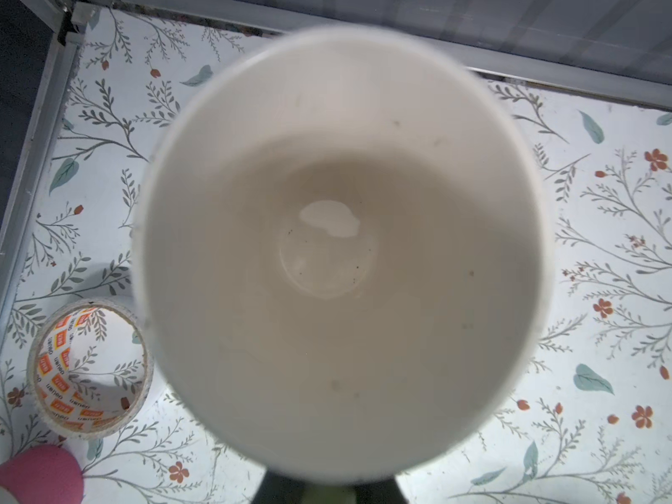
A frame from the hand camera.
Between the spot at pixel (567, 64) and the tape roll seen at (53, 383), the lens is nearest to the tape roll seen at (53, 383).
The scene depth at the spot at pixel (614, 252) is 23.8 cm.
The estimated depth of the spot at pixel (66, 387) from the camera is 20.6 cm.
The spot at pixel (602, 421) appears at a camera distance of 22.6 cm.
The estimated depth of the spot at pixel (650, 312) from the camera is 23.4 cm.
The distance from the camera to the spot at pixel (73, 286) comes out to 21.8 cm.
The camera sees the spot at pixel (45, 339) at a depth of 19.2 cm.
